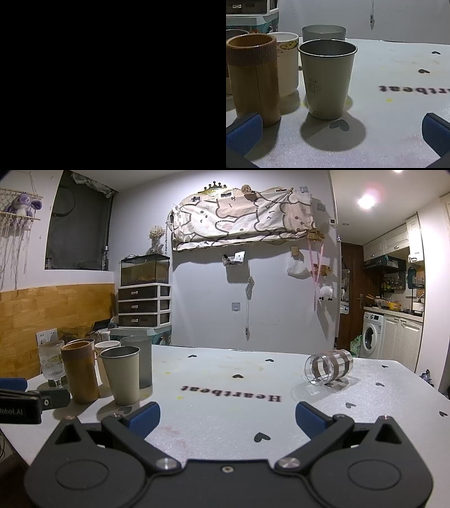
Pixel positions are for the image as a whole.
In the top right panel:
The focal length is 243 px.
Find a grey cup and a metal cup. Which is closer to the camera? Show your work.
Grey cup: at (323, 32), depth ≈ 36.9 cm
Metal cup: at (327, 81), depth ≈ 31.3 cm
Compare the depths: 31.3 < 36.9
Answer: metal cup
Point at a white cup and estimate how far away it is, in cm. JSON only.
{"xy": [286, 63], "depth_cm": 37.5}
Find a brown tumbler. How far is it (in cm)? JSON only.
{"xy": [253, 79], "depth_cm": 28.4}
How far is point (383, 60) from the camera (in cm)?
58.4
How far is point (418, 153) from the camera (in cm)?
27.2
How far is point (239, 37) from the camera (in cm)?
31.2
